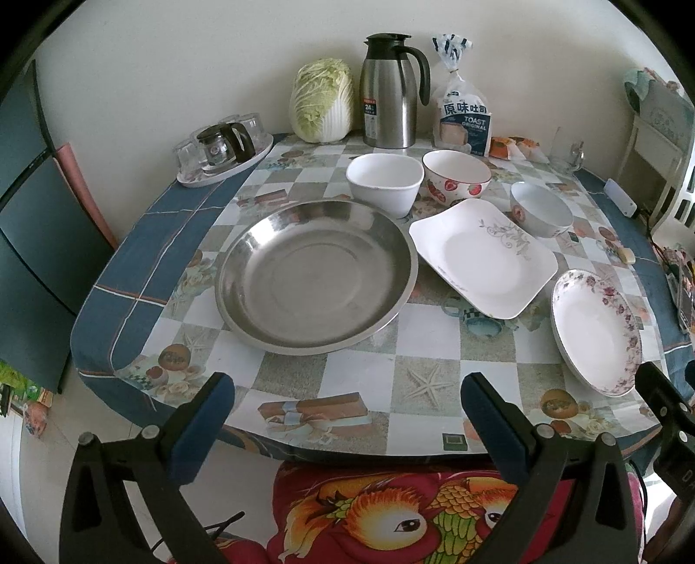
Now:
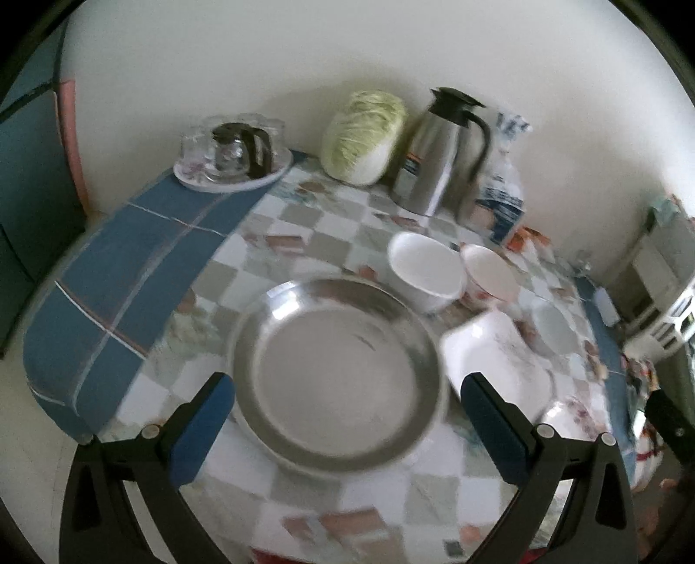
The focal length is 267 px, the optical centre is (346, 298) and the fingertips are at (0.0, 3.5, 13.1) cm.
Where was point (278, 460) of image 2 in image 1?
[264, 348]
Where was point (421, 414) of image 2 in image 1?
[394, 291]
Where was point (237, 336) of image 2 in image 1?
[225, 268]
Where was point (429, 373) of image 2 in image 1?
[399, 255]
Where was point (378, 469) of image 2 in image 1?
[350, 343]
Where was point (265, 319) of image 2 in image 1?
[249, 250]
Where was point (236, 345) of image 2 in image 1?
[225, 274]
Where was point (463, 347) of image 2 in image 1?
[440, 233]
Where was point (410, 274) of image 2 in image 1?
[368, 180]
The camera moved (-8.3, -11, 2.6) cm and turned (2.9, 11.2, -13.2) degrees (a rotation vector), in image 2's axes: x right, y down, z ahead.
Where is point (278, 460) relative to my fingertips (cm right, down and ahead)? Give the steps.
Match in image 1: (264, 348)
Lens distortion: too large to triangulate
Estimated depth ≈ 19.3 cm
Right of the camera ≈ -5.8 cm
Down from the camera ≈ 13.8 cm
Offset = (right, down, depth) - fingertips = (-5.8, 13.8, 19.3) - (0.0, 3.5, 13.1) = (-5.8, 10.3, 6.2) cm
If I closed now, would that point be between the fingertips? no
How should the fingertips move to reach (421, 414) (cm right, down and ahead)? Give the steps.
Match in image 1: (394, 291)
Lens distortion: too large to triangulate
Estimated depth ≈ 25.6 cm
Right of the camera ≈ 7.9 cm
Down from the camera ≈ 12.3 cm
Offset = (right, down, depth) - fingertips = (7.9, 12.3, 25.6) - (0.0, 3.5, 13.1) = (7.9, 8.8, 12.5) cm
If I closed now, would that point be between the fingertips? no
